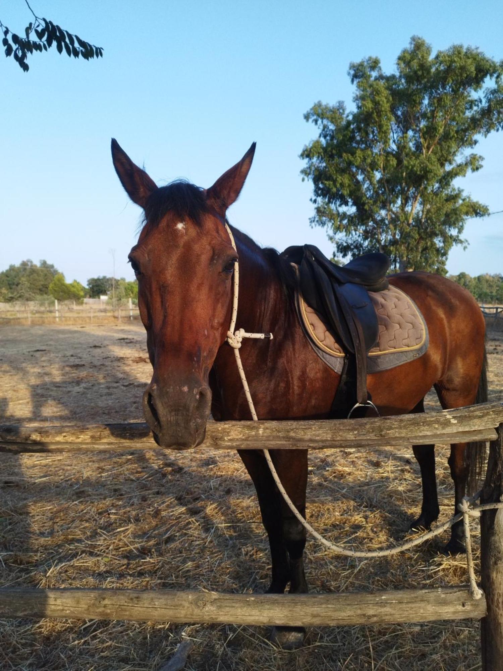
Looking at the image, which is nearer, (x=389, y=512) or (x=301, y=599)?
(x=301, y=599)

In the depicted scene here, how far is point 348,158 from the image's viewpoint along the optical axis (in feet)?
66.2

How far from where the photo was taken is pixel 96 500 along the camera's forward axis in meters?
4.05

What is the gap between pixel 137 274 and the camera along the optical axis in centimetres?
177

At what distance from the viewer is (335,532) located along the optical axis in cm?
333

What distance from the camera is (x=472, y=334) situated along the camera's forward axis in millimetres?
3383

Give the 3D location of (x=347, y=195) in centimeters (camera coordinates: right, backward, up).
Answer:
(472, -2056, 686)

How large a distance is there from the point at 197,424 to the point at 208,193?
42.5 inches

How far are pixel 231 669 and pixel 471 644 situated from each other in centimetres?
127

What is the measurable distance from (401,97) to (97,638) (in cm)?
2392

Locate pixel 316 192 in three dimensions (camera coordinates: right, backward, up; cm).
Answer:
(336, -2186, 743)

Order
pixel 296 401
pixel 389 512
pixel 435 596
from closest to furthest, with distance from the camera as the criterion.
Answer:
pixel 435 596 < pixel 296 401 < pixel 389 512

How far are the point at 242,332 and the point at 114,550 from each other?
7.46 feet

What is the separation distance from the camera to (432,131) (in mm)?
20031

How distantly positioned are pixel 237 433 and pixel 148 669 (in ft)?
4.64

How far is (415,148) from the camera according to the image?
68.8ft

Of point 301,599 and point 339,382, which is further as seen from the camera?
point 339,382

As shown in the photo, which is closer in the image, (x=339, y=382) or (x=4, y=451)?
(x=4, y=451)

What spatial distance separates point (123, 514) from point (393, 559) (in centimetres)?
229

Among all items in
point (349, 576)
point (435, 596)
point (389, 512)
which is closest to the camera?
point (435, 596)

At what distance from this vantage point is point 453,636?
7.47 feet

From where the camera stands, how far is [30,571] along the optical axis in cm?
291

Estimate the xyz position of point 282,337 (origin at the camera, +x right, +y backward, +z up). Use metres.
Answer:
(0.17, -2.27, -0.01)
